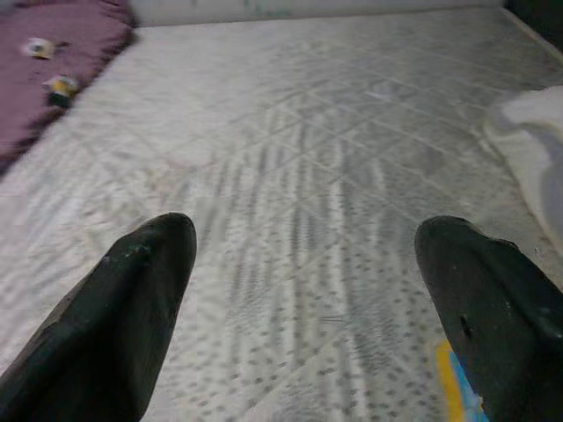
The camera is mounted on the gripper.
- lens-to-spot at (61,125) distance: 843 millimetres
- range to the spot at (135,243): 75 millimetres
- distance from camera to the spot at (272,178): 635 millimetres
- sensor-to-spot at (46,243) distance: 570 millimetres
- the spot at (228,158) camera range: 687 millimetres
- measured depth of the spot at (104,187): 658 millimetres
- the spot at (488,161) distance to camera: 632 millimetres
